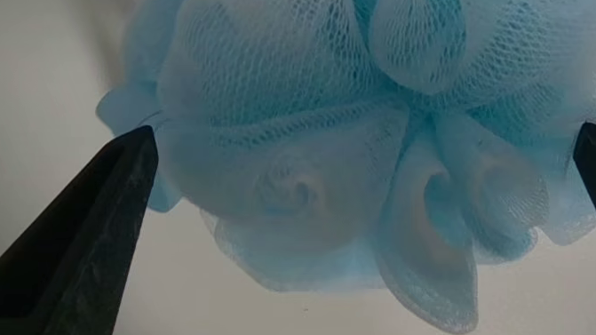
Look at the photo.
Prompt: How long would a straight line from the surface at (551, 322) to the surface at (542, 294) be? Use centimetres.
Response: 1.6 cm

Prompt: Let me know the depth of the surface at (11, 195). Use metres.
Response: 0.262 m

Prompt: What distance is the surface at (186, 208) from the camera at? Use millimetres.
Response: 249 mm

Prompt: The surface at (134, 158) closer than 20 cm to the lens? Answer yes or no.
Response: yes

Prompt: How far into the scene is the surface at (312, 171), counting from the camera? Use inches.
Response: 4.6 in

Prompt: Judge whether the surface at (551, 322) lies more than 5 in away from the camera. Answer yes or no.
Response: yes

